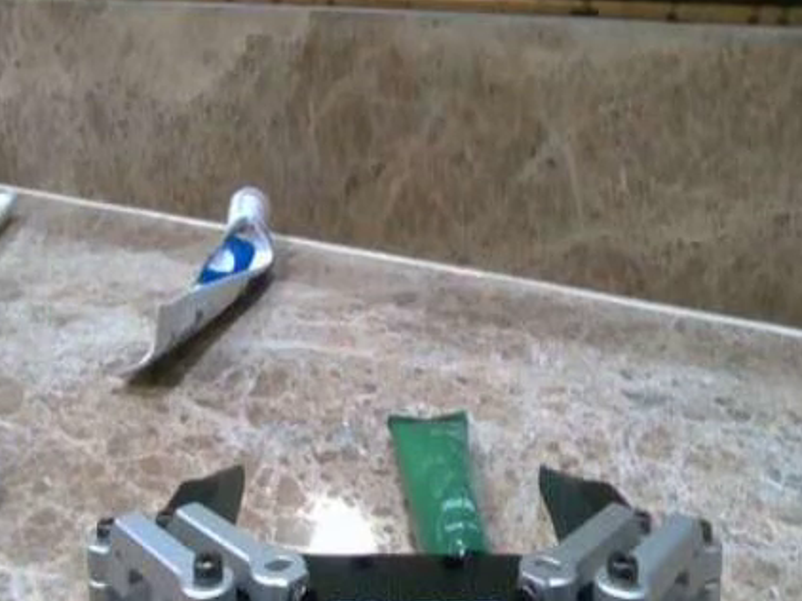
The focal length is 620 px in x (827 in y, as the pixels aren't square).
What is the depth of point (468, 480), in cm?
25.6
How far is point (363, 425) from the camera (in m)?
0.299
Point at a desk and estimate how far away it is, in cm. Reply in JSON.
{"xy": [736, 445], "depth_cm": 28.2}
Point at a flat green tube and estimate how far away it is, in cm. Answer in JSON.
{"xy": [434, 482], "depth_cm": 25.2}
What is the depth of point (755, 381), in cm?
31.5
